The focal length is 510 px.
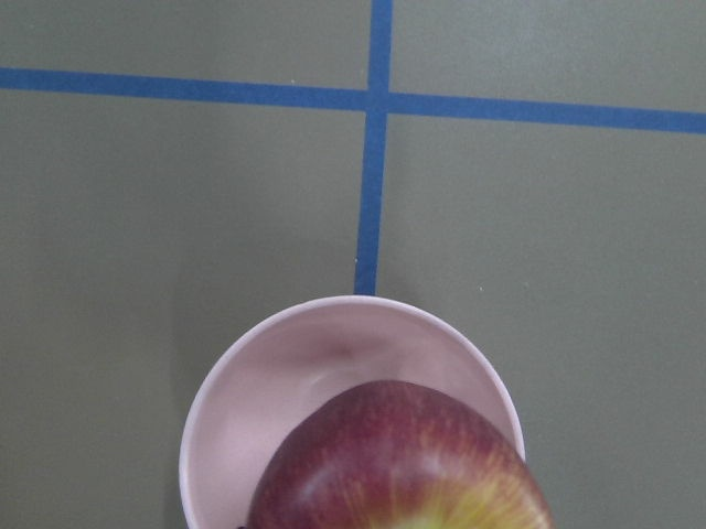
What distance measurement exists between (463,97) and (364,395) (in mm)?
149

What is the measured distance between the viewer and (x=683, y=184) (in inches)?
9.52

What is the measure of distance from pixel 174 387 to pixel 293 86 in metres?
0.148

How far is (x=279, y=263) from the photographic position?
0.769 ft

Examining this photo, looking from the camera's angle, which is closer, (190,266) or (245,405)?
(245,405)

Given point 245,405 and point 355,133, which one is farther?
point 355,133

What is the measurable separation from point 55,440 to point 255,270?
118mm

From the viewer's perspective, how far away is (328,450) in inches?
5.84

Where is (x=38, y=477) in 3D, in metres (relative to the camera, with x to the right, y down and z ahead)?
(-0.143, 0.095, 0.231)

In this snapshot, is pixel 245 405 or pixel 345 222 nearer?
pixel 245 405

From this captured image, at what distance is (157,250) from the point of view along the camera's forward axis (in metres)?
0.234

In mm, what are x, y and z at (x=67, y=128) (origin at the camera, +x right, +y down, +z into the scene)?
(-131, -64, 235)

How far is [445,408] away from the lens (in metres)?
0.159

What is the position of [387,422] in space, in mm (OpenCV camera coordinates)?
(10, 46, 151)

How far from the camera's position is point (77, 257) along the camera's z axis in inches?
9.19

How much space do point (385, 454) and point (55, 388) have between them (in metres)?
0.168

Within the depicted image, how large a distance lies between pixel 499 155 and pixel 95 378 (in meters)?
0.210

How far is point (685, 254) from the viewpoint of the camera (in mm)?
242

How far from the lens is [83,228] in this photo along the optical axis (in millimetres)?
234

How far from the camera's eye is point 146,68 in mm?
236

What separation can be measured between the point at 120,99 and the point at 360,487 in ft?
0.656
